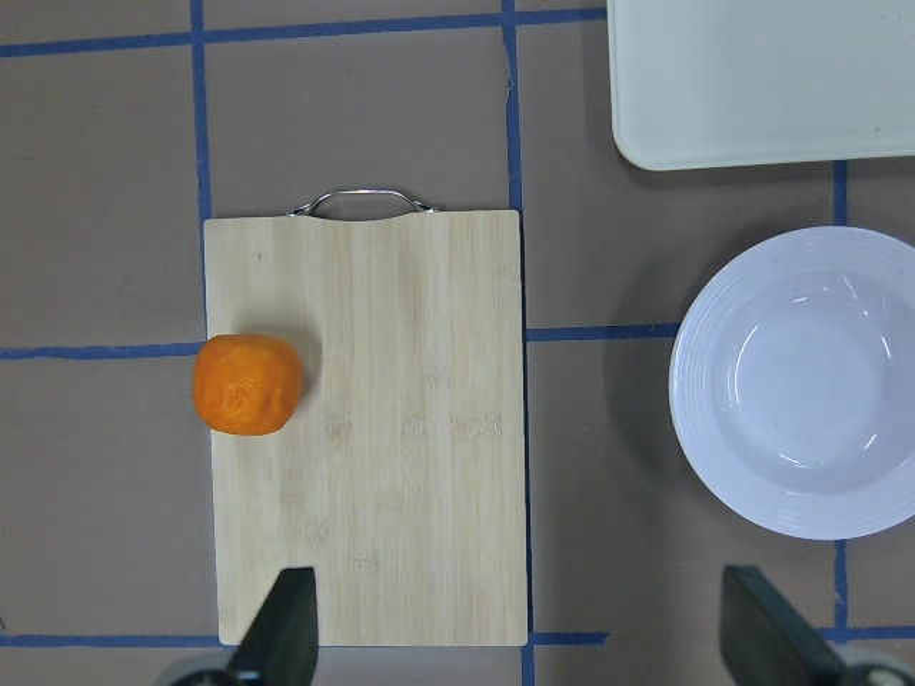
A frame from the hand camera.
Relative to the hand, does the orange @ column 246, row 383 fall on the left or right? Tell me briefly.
Looks like left.
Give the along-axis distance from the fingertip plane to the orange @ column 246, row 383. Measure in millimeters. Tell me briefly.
Still 283 millimeters.
